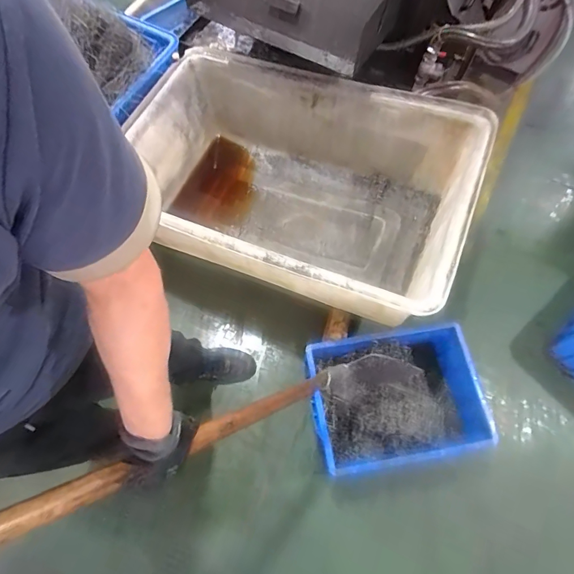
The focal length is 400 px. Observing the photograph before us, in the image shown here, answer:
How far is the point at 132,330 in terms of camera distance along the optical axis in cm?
41.4

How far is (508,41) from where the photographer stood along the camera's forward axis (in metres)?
1.170

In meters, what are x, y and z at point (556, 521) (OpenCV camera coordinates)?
(0.741, 0.645, 1.106)

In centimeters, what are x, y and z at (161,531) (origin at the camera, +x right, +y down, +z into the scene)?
(-34.2, 66.4, 109.5)

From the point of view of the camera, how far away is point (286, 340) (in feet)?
4.383

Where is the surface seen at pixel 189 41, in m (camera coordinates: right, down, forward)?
(-0.349, -0.880, 1.440)

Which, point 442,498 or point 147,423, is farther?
point 442,498

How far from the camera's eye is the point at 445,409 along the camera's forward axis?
1.186 metres

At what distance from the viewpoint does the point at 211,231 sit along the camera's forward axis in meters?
1.096

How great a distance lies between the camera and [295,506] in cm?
114.4

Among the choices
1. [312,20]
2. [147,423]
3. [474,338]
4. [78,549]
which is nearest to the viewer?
[147,423]

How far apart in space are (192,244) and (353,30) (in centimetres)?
79.5

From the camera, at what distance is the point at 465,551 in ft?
3.516

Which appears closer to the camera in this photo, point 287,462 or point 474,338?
point 287,462

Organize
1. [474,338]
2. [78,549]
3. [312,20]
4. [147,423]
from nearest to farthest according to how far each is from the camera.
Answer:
1. [147,423]
2. [78,549]
3. [312,20]
4. [474,338]

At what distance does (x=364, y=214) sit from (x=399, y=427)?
723mm

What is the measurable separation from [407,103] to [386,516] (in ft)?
3.972

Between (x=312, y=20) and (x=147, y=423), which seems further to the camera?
(x=312, y=20)

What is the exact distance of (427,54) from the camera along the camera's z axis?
4.224ft

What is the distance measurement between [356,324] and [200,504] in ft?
2.272

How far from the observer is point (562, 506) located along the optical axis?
1.129 m

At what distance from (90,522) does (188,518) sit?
25.7 cm

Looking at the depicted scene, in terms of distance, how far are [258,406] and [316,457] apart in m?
0.576
